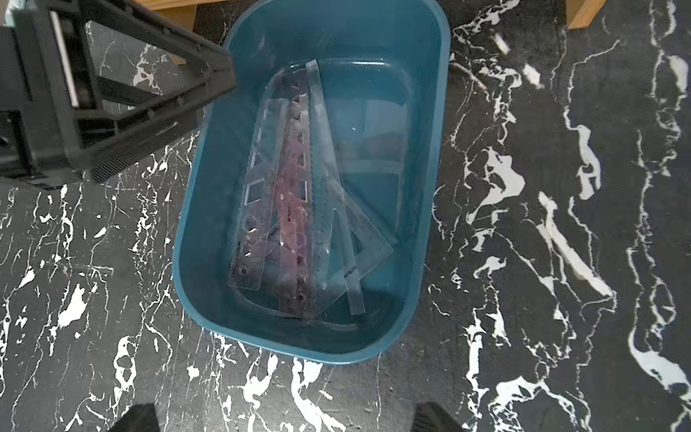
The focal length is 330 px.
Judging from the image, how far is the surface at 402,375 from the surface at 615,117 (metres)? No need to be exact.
0.23m.
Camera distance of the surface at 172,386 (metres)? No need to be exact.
0.26m.
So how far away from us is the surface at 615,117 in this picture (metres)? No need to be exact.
0.28m.
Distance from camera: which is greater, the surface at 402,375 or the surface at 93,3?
The surface at 402,375.
